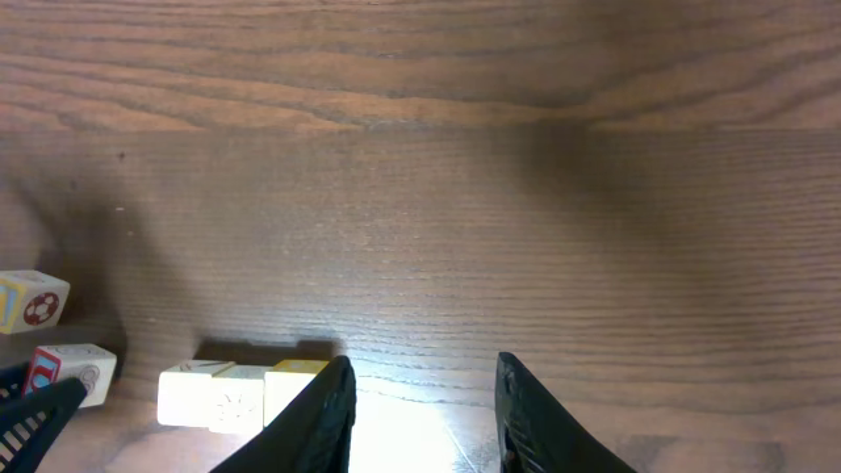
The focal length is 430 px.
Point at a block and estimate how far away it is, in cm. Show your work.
Pixel: (33, 291)
Opposite edges: (34, 271), (34, 329)
Span in pixels = 329 − 271 = 58 px
Real span ≈ 3.6 cm
Distance = focal length × real span ÷ span in pixels = 430 × 3.6 ÷ 58 = 26.7 cm
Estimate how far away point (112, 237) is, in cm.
27.7
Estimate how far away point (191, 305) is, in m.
0.271
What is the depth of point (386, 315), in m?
0.261
